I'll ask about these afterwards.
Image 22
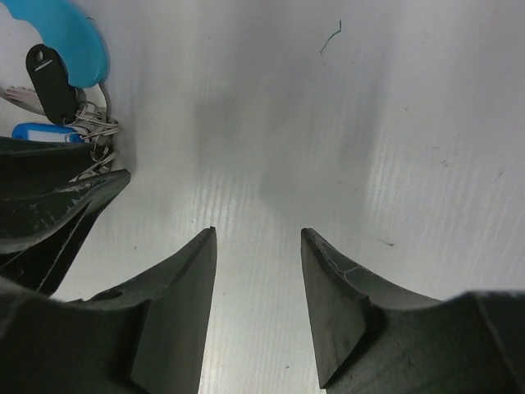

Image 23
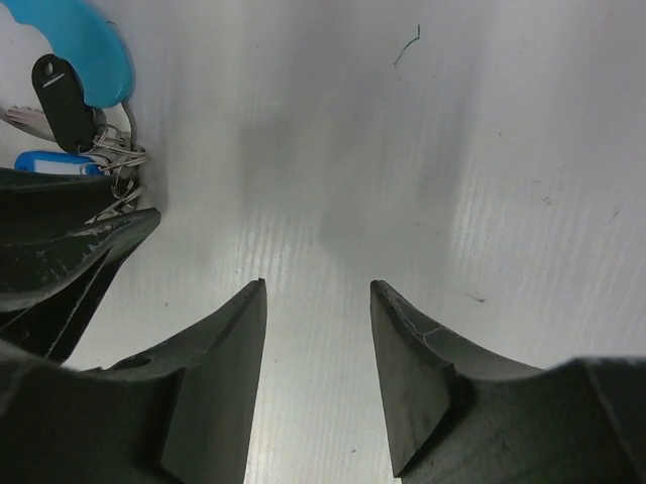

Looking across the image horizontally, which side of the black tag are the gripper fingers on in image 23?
Right
